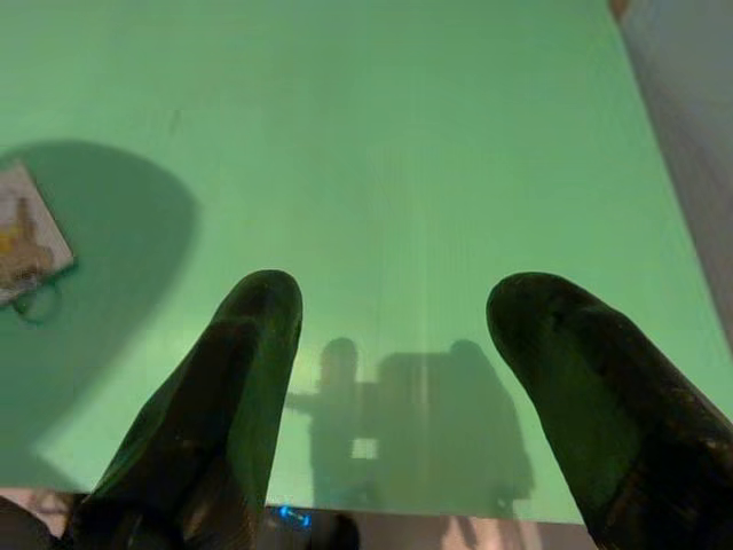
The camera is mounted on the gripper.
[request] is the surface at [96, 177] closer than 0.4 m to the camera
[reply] Yes.
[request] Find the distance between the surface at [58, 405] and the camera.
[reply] 19 cm.
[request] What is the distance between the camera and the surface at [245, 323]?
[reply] 8 cm.
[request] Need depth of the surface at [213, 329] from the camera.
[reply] 8 cm.
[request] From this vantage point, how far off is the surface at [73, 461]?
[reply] 18 cm.
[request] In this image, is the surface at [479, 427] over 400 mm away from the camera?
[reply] No.
